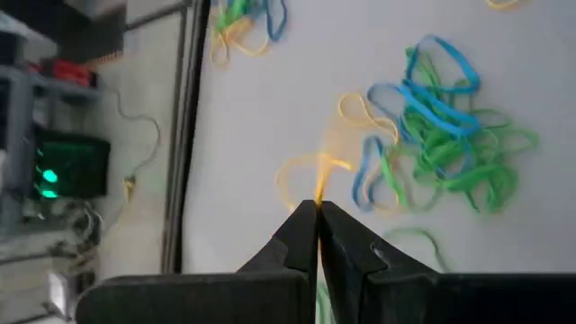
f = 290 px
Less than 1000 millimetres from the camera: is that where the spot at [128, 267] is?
no
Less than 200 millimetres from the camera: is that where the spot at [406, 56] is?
no
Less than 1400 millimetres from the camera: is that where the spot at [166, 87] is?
no
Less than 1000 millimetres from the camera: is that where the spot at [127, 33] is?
no
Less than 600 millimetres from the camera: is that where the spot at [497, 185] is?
yes
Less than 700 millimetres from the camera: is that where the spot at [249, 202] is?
yes
